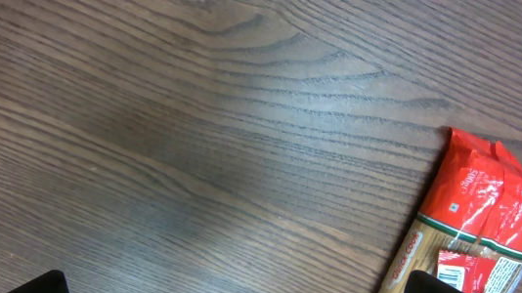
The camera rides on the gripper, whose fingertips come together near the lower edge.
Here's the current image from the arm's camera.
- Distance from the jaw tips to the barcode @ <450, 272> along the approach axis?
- 92 millimeters from the fingertips.
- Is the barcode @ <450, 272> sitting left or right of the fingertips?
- For the barcode @ <450, 272>, it's right.
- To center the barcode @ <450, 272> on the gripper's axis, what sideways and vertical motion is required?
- Shift 149 millimeters to the right and 80 millimeters down.
